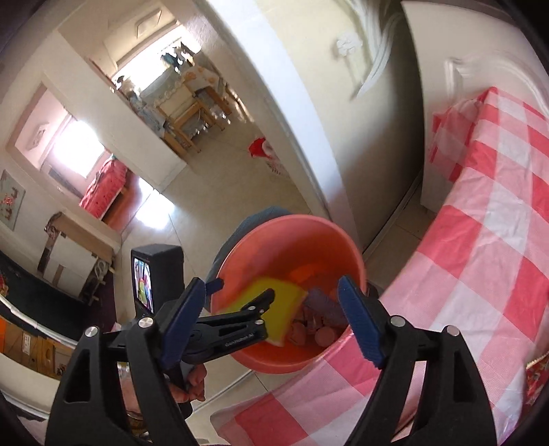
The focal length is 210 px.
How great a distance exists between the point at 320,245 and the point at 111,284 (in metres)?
2.337

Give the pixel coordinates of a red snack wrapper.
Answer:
(535, 377)

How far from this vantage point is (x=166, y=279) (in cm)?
14.7

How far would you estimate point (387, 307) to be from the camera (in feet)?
0.436

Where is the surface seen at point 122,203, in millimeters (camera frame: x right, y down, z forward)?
(-2328, -321, 2676)

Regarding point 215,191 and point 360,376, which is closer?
point 360,376

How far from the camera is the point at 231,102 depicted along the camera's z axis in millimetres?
2339

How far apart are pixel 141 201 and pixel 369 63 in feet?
8.693

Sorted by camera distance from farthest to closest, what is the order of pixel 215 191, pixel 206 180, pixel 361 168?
pixel 206 180, pixel 215 191, pixel 361 168

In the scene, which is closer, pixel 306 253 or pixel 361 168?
pixel 306 253

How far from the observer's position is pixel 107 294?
5.376ft

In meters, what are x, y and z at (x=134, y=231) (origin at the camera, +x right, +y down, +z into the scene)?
(-1.497, 0.079, 1.946)

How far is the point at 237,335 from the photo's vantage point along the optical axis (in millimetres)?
162

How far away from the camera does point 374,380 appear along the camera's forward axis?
0.108 metres

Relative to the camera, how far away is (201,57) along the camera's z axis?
177.7 cm

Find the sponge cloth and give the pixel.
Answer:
(275,305)

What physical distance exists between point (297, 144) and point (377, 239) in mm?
575

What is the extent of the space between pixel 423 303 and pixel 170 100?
7.076 feet

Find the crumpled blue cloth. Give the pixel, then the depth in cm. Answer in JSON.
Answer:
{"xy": [323, 305], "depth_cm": 35.3}

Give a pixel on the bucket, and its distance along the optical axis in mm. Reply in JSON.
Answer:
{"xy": [292, 240], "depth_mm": 348}

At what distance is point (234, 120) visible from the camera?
2.025 m
